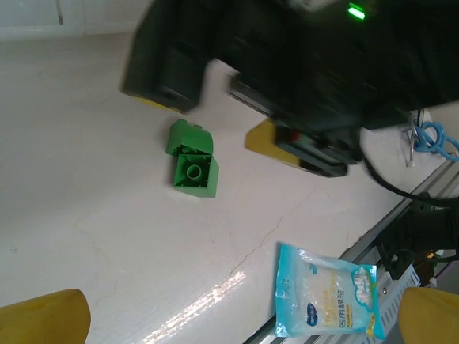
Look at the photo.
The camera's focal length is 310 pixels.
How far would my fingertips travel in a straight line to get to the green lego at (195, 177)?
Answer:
7.5 inches
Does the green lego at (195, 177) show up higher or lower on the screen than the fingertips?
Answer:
higher
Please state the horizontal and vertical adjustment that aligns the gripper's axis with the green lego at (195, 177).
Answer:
1.6 inches left, 1.5 inches down
